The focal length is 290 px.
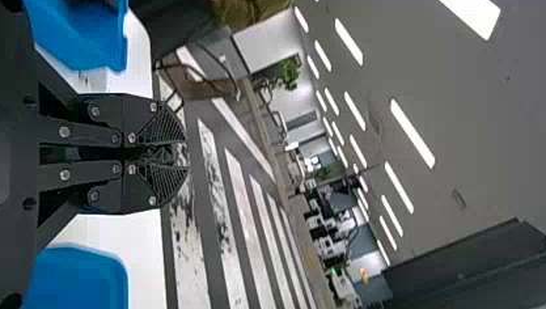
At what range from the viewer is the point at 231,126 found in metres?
4.966

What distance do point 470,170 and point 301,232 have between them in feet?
15.158

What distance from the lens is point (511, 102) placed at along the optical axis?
228.1cm

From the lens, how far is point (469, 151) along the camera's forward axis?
3.152m

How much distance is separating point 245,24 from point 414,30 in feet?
8.498

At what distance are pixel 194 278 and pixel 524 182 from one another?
9.574ft

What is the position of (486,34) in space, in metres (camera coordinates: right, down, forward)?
(1.664, -0.935, 2.166)

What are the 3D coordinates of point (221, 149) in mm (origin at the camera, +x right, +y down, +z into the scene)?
(-686, -62, 3841)

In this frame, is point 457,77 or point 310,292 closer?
point 457,77

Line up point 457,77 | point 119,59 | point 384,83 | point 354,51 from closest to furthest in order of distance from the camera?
1. point 119,59
2. point 457,77
3. point 384,83
4. point 354,51

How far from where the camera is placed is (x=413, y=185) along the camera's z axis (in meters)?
5.425

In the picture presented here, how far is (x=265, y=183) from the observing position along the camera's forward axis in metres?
5.830

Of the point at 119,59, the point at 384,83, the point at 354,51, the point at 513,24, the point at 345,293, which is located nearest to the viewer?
the point at 119,59

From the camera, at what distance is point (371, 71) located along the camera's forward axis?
5.125 m

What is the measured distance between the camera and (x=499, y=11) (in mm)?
1982

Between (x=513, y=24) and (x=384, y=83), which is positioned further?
(x=384, y=83)

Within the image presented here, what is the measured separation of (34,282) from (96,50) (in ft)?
1.065

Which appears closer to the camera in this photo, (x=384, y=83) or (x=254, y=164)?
(x=384, y=83)

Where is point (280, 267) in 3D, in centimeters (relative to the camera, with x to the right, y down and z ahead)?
(12.0, 172.1, 432.1)

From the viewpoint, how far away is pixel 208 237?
2.442 meters

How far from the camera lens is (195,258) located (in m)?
2.105

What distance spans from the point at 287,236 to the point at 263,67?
5703 millimetres

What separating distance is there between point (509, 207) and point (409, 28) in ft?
7.393
